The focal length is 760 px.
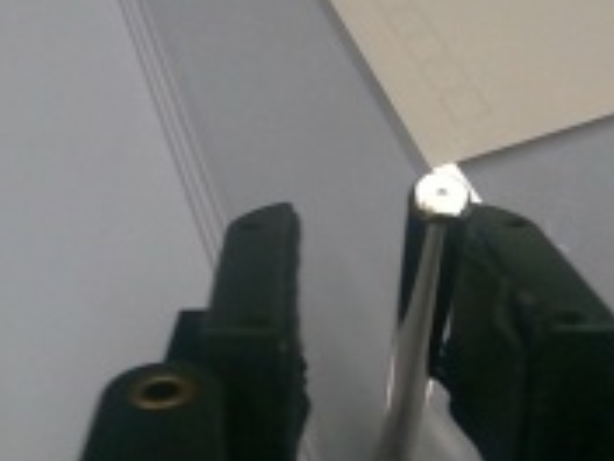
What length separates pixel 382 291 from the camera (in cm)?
14.2

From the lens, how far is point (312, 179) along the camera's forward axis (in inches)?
6.24

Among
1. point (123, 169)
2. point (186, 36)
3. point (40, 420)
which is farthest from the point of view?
point (186, 36)

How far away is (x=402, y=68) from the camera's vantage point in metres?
0.175

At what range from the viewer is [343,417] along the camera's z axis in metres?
0.129

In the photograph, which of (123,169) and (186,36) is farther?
(186,36)

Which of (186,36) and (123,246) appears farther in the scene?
(186,36)

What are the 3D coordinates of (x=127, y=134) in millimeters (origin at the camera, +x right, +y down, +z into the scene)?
(-40, -21, 169)

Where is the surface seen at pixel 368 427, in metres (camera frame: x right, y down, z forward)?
(0.010, 0.033, 0.128)

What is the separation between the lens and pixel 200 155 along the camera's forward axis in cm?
16.4

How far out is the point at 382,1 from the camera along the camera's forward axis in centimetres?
18.9

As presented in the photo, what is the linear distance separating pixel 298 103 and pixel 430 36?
0.124 ft

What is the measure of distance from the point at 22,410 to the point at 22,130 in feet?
0.221

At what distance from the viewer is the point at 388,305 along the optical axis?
14.1 centimetres

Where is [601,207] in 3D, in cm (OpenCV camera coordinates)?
(5.9, -0.5, 15.1)

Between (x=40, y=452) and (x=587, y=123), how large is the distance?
12.7cm

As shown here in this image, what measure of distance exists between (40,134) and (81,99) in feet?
0.043

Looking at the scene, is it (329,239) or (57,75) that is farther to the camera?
(57,75)

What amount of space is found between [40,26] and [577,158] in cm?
13.4

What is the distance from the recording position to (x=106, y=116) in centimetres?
17.3

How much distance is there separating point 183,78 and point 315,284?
6.5 centimetres

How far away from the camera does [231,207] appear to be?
15.6 cm

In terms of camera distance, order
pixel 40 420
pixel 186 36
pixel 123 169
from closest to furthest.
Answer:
pixel 40 420 < pixel 123 169 < pixel 186 36
